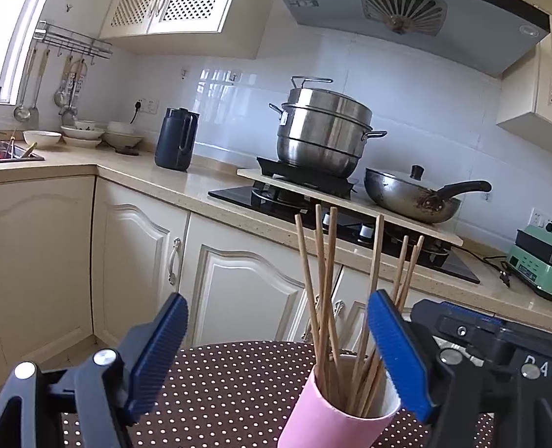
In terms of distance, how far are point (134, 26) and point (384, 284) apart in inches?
55.16

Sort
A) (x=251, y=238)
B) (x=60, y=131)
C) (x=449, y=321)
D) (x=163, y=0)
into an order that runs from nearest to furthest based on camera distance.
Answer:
(x=449, y=321), (x=251, y=238), (x=163, y=0), (x=60, y=131)

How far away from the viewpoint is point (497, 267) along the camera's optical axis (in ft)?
2.75

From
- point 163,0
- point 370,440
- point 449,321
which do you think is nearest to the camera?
point 449,321

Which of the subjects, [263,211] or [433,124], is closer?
[263,211]

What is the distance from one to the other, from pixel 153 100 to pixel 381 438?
1.66 metres

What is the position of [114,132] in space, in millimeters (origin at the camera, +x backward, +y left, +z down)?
(-1245, 773, -435)

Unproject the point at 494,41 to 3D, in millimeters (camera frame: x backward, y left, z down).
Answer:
(-653, -717, -595)

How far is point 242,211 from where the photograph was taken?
0.74m

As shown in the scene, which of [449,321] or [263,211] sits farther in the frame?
[263,211]

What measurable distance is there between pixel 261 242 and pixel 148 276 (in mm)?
404

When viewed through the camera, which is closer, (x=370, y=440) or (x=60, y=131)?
(x=370, y=440)

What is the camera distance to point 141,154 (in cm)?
126.1

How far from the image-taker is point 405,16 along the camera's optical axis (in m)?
0.78

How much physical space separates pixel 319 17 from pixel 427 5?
1.550ft

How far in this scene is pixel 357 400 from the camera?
227 mm

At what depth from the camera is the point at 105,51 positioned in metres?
1.17

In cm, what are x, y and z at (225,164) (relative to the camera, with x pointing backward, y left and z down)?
(-132.2, 22.6, -26.8)

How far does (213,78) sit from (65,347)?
1347 millimetres

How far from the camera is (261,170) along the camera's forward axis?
33.41 inches

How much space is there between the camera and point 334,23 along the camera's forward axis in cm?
103.0

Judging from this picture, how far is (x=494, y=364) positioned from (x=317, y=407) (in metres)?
0.14

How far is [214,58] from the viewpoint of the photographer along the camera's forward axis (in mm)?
1277
